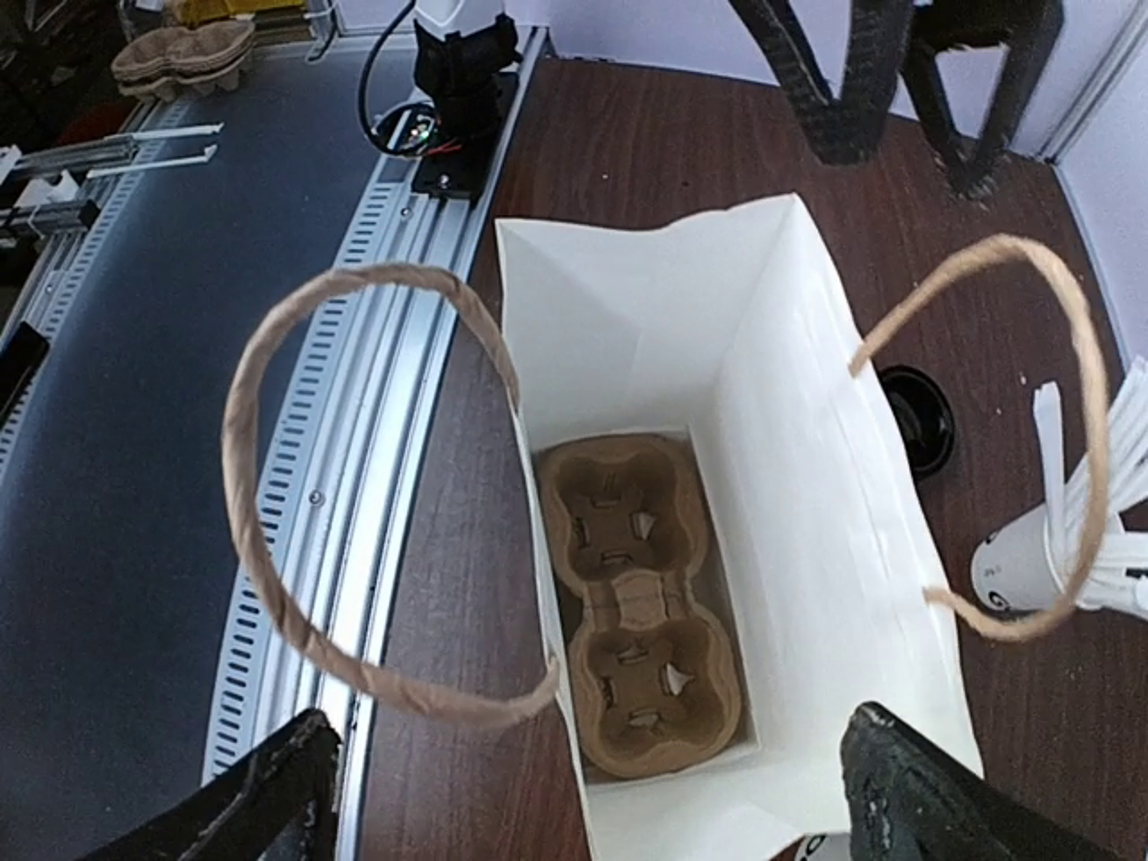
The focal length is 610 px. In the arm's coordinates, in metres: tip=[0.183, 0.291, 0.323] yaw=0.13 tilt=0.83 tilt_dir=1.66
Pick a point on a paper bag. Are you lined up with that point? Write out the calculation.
Paper bag: at (707, 330)
Where the gripper would land, going straight down: (571, 697)
Gap right in the picture ~ 0.062 m
Gap up in the picture ~ 0.162 m
Picture right, in the arm's axes = (cos(yaw), sin(yaw)) = (cos(0.13), sin(0.13)) = (0.992, 0.130)
Picture up, in the arm's axes = (-sin(yaw), cos(yaw)) = (-0.130, 0.992)
Move = gap right * picture right + gap up * picture up = 0.062 * (0.992, 0.130) + 0.162 * (-0.130, 0.992) = (0.040, 0.169) m
Target = tip + move = (0.183, 0.291) + (0.040, 0.169) = (0.223, 0.460) m
Length of the move = sqrt(0.040**2 + 0.169**2) = 0.174 m
Lined up (within 0.02 m)? 0.174 >= 0.02, so no
